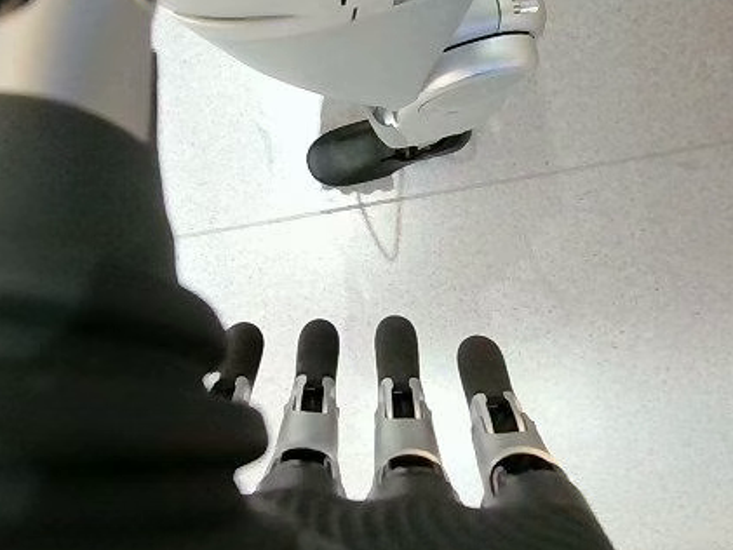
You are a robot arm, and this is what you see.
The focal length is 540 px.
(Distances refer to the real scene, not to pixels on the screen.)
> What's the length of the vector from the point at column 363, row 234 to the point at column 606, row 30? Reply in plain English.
About 38.3cm apart.
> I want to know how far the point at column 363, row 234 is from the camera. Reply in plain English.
It's 67.8cm away.
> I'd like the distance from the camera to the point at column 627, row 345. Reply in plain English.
It's 73.0cm away.
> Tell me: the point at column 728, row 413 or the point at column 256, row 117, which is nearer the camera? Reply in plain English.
The point at column 256, row 117 is closer.
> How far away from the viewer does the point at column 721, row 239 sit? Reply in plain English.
I'd estimate 72.1cm.
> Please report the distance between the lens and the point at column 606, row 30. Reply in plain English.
Its depth is about 66.4cm.
